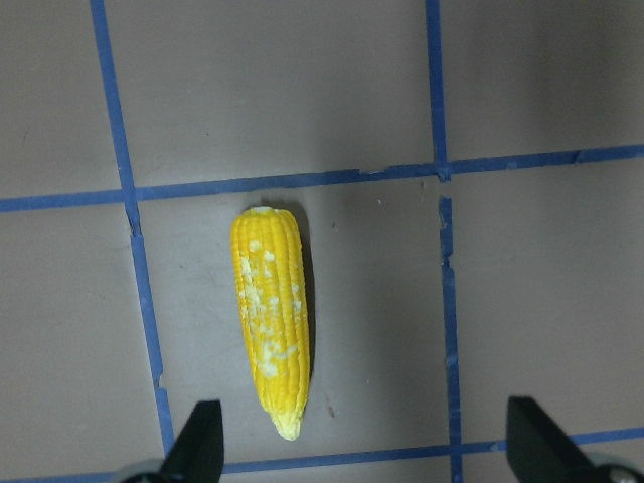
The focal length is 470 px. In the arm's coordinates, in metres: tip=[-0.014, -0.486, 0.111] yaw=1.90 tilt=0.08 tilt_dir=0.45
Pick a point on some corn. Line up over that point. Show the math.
Corn: at (265, 235)
Spot straight below the gripper: (339, 274)
Error right in the image ≈ -0.050 m
Error up in the image ≈ 0.035 m
Image right, in the arm's axes = (cos(yaw), sin(yaw)) = (cos(1.90), sin(1.90)) = (-0.323, 0.946)
Image up, in the arm's axes = (-sin(yaw), cos(yaw)) = (-0.946, -0.323)
Move = error right × image right + error up × image up = -0.050 × (-0.323, 0.946) + 0.035 × (-0.946, -0.323) = (-0.017, -0.059) m
Target = tip + move = (-0.014, -0.486) + (-0.017, -0.059) = (-0.031, -0.545) m
Length of the move = √((-0.017)² + (-0.059)²) = 0.061 m
Already lined up (within 0.02 m)? 0.061 ≥ 0.02, so no
